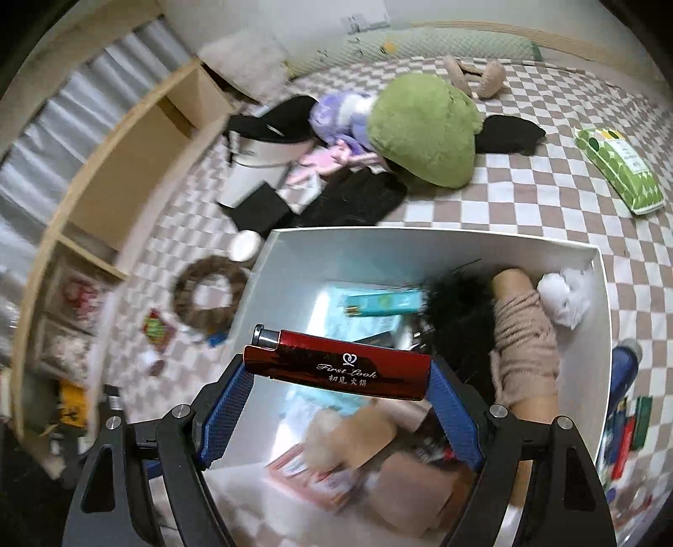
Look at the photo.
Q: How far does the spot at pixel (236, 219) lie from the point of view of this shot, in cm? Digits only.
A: 41.7
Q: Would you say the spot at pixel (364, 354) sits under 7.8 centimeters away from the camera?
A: no
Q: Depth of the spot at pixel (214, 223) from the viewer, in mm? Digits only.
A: 500
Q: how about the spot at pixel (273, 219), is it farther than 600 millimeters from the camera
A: no
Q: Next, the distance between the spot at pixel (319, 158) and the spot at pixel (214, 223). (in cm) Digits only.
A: 25.8
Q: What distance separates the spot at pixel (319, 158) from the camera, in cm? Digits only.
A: 45.4
